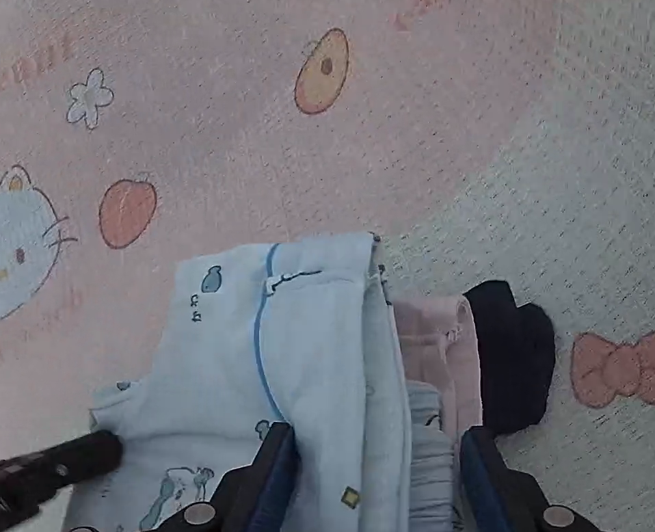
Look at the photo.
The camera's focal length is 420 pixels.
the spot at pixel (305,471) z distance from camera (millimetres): 101
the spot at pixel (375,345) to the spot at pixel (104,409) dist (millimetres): 143
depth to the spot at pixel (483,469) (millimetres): 86
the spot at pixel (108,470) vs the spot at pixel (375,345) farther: spot at pixel (108,470)
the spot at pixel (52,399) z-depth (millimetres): 307
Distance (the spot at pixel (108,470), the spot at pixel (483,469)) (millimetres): 164
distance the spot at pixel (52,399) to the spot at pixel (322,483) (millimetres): 332
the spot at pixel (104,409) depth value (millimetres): 172
